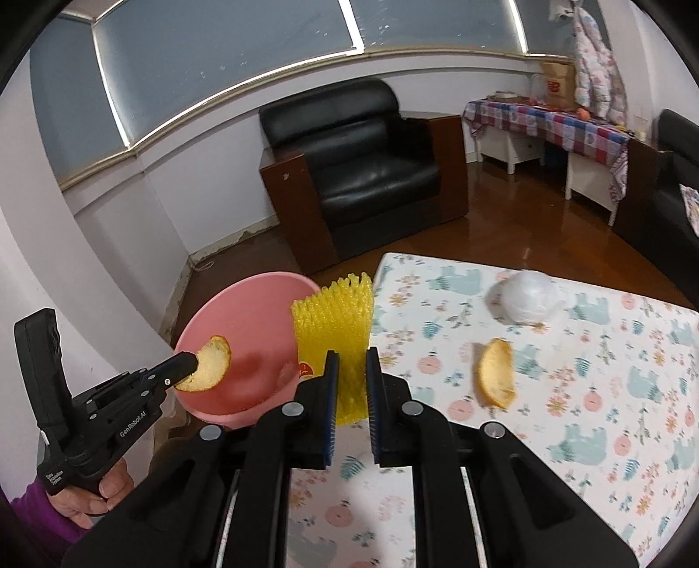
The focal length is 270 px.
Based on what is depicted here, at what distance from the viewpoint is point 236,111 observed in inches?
48.69

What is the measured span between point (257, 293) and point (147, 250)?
4.358 feet

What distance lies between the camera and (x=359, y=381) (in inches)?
4.58

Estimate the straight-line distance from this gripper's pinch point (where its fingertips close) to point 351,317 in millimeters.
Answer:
23

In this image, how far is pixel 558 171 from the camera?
1494mm

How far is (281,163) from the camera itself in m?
0.898

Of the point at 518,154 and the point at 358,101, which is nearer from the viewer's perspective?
the point at 358,101

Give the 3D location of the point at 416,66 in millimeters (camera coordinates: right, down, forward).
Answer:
(442, -1480, 1300)

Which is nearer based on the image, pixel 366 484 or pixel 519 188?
pixel 366 484

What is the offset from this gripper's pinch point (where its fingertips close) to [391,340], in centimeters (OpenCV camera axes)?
(4.3, 2.0, 15.6)

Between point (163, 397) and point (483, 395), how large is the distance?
0.884 ft

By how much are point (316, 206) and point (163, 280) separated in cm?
104.3

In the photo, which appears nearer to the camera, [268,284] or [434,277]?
[434,277]

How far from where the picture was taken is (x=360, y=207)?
106.7 centimetres

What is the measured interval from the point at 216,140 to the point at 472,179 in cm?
171.5

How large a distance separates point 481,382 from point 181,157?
6.097 ft

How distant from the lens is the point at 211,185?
150.2cm

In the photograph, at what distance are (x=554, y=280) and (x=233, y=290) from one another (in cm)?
43.9

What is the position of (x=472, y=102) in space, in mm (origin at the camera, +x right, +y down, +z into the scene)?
(933, -1423, 1544)

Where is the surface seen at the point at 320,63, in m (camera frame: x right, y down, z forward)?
(-0.180, -1.333, 1.177)

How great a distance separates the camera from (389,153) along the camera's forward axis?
128.9 centimetres

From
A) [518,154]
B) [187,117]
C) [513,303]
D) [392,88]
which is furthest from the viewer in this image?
[518,154]

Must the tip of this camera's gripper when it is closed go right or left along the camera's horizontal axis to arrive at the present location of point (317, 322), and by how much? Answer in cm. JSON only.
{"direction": "left", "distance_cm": 2.0}

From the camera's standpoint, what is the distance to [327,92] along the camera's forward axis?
4.108 ft

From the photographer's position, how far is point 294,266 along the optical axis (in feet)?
4.499

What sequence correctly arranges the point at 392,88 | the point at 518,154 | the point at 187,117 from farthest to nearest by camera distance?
1. the point at 518,154
2. the point at 392,88
3. the point at 187,117

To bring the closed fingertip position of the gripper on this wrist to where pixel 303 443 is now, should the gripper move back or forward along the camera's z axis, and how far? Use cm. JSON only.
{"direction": "back", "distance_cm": 6.3}
